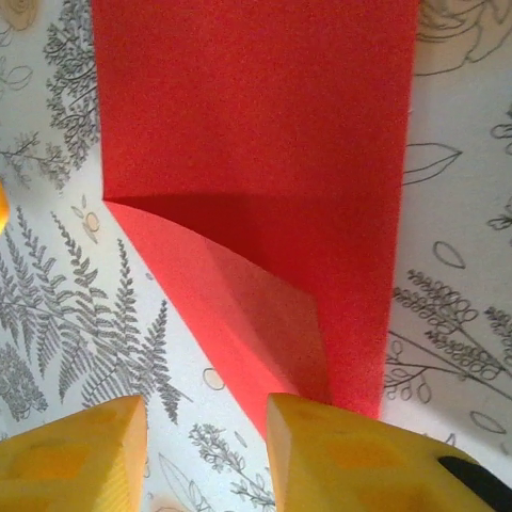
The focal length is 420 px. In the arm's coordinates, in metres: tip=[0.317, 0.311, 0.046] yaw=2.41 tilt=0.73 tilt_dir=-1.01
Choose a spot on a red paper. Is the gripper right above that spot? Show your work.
Red paper: pixel (254, 116)
Spot straight below the gripper: (273, 364)
Error right in the image ≈ -0.008 m
Error up in the image ≈ 0.066 m
Image right, in the arm's axes = (cos(yaw), sin(yaw)) = (cos(2.41), sin(2.41)) = (-0.744, 0.668)
Image up, in the arm's axes = (-sin(yaw), cos(yaw)) = (-0.668, -0.744)
Move = error right × image right + error up × image up = -0.008 × (-0.744, 0.668) + 0.066 × (-0.668, -0.744) = (-0.038, -0.054) m
Goal = tip + move = (0.317, 0.311) + (-0.038, -0.054) = (0.279, 0.257) m
Distance to move = √((-0.038)² + (-0.054)²) = 0.066 m
Lined up (within 0.02 m)? 0.066 ≥ 0.02, so no
